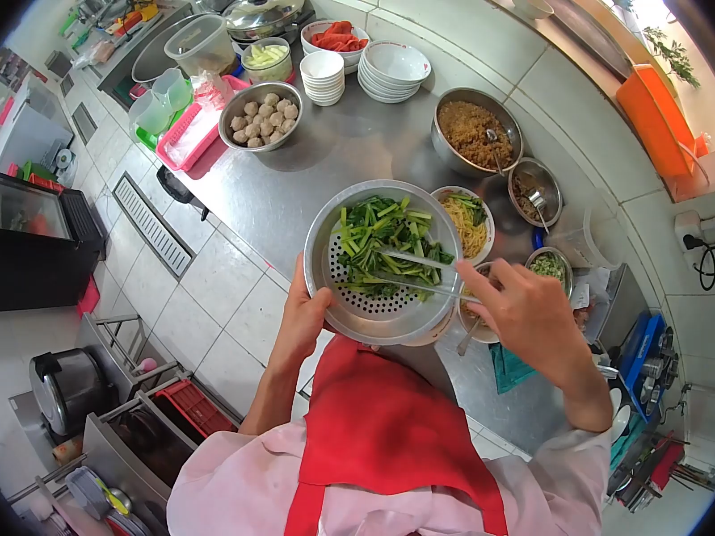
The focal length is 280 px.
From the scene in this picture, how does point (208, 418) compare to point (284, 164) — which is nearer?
point (284, 164)

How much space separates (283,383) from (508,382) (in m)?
0.535

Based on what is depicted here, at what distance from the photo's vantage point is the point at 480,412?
1.848 ft

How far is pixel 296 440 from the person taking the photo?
24.3 centimetres

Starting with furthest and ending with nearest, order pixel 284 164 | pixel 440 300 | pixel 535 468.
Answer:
1. pixel 284 164
2. pixel 440 300
3. pixel 535 468

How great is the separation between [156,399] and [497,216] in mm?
1601

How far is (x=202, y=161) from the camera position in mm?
577

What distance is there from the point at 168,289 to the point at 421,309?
5.534 feet

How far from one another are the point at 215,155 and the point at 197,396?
1.295 m

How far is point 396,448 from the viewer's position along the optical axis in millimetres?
227

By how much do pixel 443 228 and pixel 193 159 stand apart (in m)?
0.594

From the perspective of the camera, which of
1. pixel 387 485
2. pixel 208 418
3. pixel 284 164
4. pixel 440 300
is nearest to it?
pixel 387 485

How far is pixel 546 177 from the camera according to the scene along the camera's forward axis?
1.881 feet

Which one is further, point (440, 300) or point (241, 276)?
point (241, 276)

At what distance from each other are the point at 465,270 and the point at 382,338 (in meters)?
0.159

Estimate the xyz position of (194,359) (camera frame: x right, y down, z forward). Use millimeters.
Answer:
(-1029, 573, 1444)

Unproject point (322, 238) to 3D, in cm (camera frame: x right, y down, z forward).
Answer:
(-4.7, -4.0, 36.6)

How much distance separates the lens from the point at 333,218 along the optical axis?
0.372m

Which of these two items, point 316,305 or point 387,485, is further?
point 316,305

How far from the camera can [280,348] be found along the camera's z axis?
0.314 m

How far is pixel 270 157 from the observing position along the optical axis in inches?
22.76

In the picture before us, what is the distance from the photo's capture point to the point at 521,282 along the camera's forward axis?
0.212 metres

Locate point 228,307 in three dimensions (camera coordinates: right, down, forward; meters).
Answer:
(-0.739, 0.222, 1.442)
